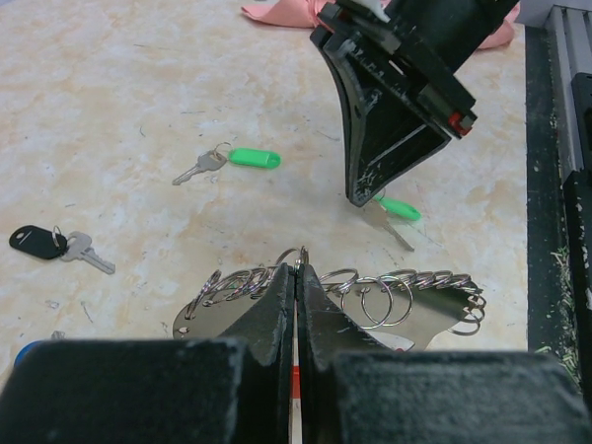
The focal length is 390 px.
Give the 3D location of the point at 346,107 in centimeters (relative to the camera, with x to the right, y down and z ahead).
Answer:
(3.2, -7.4, 24.7)

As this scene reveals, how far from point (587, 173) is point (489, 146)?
0.09 meters

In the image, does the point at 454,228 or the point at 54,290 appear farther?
the point at 454,228

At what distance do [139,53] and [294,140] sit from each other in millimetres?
248

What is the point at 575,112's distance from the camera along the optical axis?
42.2 cm

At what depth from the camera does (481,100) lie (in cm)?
43.4

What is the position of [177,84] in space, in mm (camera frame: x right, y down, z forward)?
(-134, -155, 432)

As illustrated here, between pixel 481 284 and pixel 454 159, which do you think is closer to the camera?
pixel 481 284

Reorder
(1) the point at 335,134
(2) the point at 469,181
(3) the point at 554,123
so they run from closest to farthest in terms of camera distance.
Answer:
(2) the point at 469,181 → (1) the point at 335,134 → (3) the point at 554,123

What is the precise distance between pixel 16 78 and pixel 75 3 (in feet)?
0.66

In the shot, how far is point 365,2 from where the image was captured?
7.46 inches

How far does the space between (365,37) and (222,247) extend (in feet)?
0.58

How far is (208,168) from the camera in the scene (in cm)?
34.9

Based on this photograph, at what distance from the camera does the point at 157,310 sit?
261mm

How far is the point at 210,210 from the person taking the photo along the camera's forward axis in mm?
318

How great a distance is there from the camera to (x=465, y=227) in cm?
31.7

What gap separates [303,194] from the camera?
1.092ft

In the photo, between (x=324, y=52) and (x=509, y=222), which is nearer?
(x=324, y=52)

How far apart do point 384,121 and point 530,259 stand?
18.2 centimetres

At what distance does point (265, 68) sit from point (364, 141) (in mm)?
263

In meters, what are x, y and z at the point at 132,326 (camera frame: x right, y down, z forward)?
(-0.108, 0.069, 0.253)

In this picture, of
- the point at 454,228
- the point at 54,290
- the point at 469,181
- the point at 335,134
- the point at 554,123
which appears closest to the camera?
the point at 54,290

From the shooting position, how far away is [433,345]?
253 mm
